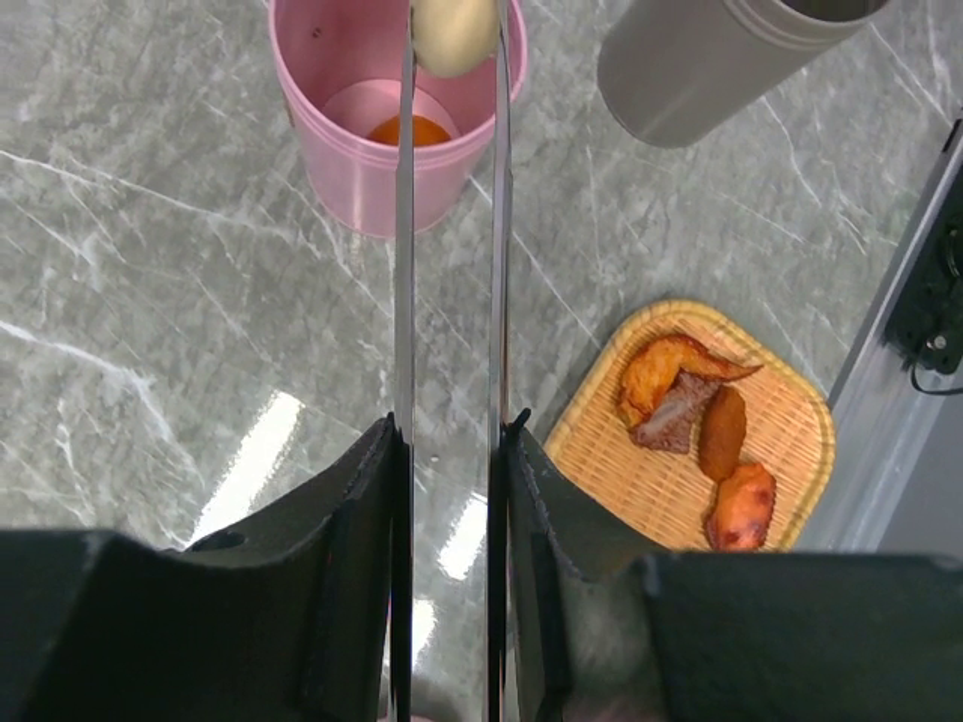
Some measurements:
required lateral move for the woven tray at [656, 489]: right
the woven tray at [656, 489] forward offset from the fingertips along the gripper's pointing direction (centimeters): 11.9
